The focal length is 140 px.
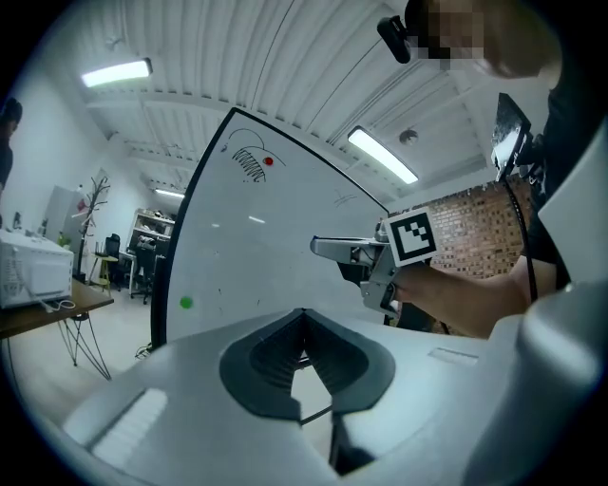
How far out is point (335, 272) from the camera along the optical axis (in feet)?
2.012

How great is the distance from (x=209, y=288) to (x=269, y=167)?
432 mm

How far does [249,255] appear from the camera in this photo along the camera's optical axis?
40.6 cm

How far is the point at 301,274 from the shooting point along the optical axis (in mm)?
508

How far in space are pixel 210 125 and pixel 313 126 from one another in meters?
1.492

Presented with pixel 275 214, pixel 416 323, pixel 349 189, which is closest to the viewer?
pixel 275 214

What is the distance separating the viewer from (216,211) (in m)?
0.360

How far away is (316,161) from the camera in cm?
62.0

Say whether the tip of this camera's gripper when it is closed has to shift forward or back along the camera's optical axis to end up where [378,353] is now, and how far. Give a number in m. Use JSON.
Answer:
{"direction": "back", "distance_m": 0.069}

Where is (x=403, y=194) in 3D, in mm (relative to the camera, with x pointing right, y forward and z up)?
(1914, 2410, 906)

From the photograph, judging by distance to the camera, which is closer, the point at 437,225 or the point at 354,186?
the point at 354,186

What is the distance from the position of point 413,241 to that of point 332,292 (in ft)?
1.602

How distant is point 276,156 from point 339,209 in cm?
37.1

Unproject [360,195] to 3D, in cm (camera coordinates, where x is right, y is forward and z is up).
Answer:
(33.6, 81.5, 27.6)

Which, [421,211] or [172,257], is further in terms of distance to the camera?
[172,257]

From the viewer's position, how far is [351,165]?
1.938m

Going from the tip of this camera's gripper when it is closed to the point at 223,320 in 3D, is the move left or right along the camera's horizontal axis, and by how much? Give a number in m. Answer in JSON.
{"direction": "left", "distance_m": 0.233}

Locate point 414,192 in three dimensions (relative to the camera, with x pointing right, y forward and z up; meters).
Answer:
(2.019, 2.196, 0.891)

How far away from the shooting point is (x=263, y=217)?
1.461 feet

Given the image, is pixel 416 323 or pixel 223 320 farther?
pixel 416 323

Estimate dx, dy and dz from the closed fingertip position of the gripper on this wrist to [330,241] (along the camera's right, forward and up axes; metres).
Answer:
(0.033, 0.120, 0.052)

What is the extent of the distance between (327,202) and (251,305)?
0.507 meters

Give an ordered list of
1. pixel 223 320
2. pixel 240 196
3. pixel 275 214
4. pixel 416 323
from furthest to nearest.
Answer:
pixel 416 323
pixel 275 214
pixel 240 196
pixel 223 320

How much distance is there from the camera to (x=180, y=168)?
2315mm

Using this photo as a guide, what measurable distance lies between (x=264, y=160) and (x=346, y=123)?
164.2cm

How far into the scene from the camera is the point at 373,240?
0.685 ft

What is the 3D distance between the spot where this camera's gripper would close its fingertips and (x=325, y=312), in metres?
0.510
